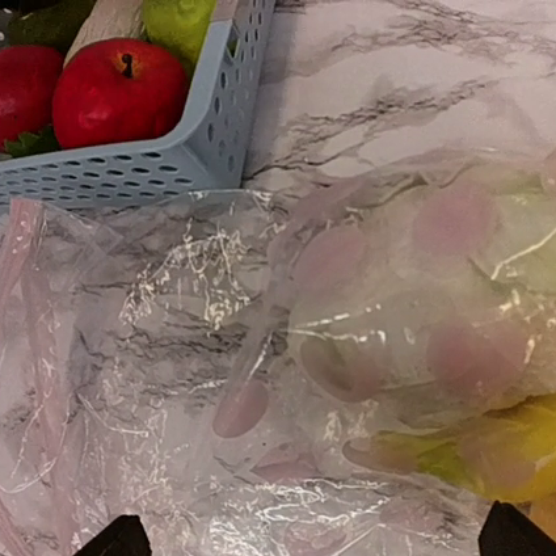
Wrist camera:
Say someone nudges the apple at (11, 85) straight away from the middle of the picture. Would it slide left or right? Left.
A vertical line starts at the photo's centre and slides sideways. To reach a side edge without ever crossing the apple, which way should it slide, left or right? Right.
